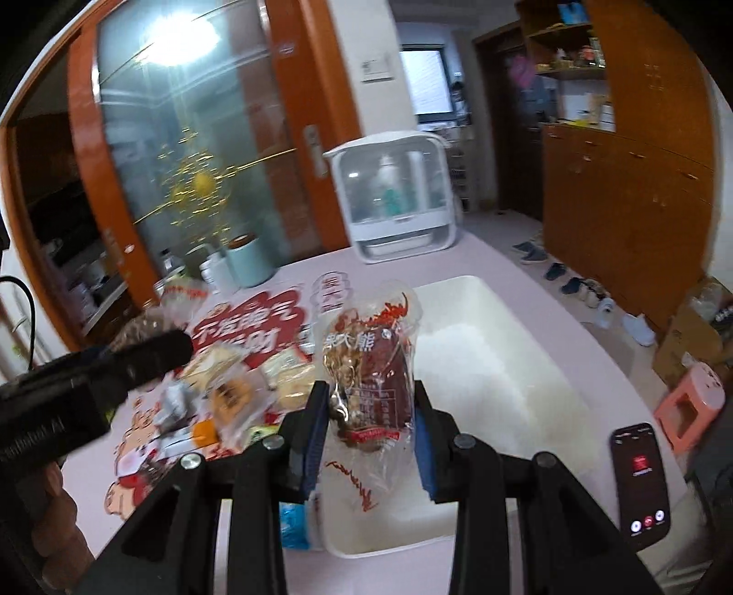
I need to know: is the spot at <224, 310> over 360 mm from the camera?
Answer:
yes
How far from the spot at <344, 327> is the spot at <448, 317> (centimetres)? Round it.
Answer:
roughly 34 cm
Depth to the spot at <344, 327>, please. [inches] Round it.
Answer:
Roughly 4 in from the viewpoint.
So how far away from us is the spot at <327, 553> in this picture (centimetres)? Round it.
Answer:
About 21 cm.
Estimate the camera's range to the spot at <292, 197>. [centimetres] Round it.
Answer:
About 75 cm from the camera.
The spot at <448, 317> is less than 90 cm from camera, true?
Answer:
yes
